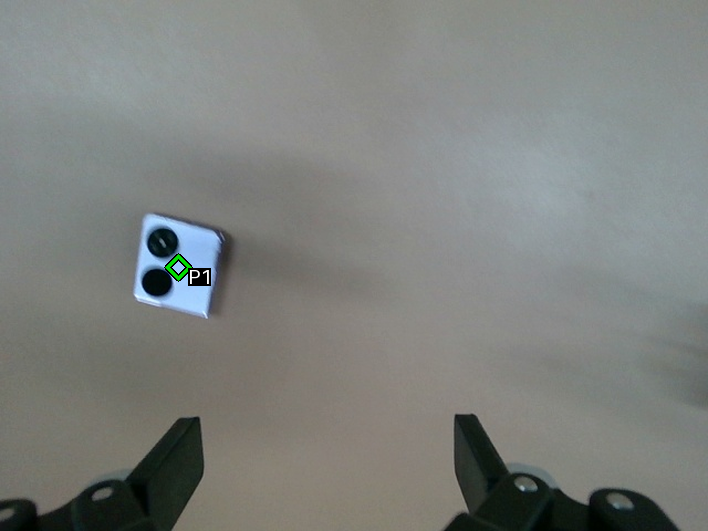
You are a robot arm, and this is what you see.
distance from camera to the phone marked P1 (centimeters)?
39.9 centimeters
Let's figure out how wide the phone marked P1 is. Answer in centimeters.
7.7 centimeters
